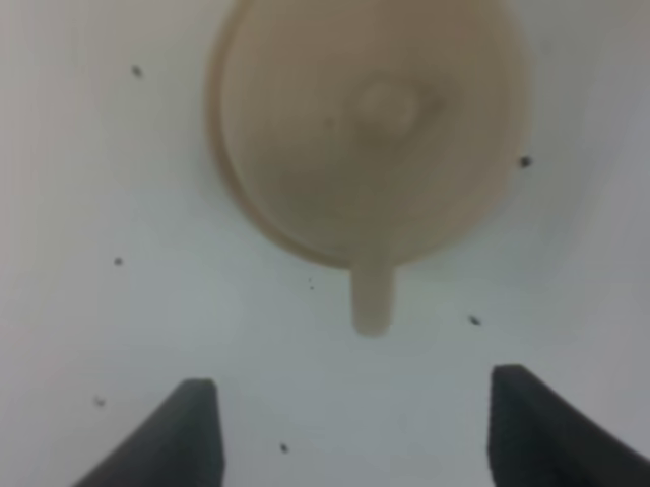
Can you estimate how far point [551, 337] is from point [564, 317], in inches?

0.4 in

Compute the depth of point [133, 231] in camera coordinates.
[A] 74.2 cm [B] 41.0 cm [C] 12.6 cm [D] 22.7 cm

D

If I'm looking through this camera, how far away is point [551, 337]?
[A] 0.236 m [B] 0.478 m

A

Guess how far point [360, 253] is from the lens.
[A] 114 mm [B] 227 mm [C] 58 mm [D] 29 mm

B

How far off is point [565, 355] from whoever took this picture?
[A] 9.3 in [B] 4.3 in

A

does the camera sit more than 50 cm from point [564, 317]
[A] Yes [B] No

B

